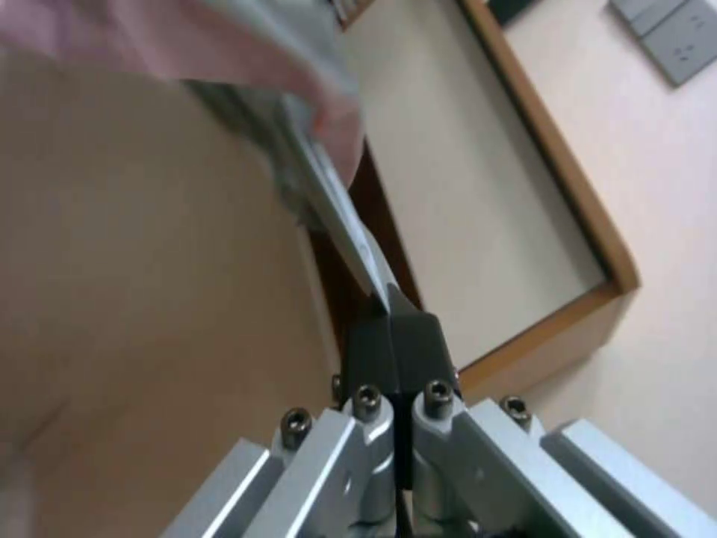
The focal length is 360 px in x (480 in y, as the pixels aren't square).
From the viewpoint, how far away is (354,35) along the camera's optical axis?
0.483m

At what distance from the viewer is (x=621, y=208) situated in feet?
1.898

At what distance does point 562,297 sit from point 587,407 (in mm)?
339

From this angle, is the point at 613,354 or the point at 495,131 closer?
the point at 495,131

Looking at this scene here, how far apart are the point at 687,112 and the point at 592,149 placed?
5.01 inches

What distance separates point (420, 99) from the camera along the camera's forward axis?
1.357ft

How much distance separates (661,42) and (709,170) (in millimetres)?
179

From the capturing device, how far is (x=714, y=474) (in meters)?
0.475

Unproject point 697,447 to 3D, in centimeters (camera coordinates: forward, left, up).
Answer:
(48.7, -46.2, -18.0)

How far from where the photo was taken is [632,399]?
53.0 cm

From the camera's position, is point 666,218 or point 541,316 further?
point 666,218

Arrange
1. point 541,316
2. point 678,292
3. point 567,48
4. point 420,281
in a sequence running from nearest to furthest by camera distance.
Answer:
1. point 541,316
2. point 420,281
3. point 678,292
4. point 567,48

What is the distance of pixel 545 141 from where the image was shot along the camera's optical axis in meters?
0.318

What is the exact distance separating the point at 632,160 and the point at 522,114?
0.375 meters

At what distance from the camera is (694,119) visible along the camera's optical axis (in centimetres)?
55.0

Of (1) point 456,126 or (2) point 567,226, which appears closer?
(2) point 567,226

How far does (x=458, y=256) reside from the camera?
1.180 feet

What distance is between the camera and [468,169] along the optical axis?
369 mm

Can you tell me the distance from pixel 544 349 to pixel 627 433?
32.2 centimetres

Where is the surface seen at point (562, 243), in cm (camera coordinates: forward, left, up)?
(31.2, -17.8, 1.8)

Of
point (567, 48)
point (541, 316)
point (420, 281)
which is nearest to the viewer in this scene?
point (541, 316)

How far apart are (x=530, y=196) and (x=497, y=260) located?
0.053 m

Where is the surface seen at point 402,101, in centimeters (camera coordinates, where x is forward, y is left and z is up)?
(42.5, -5.4, 14.9)
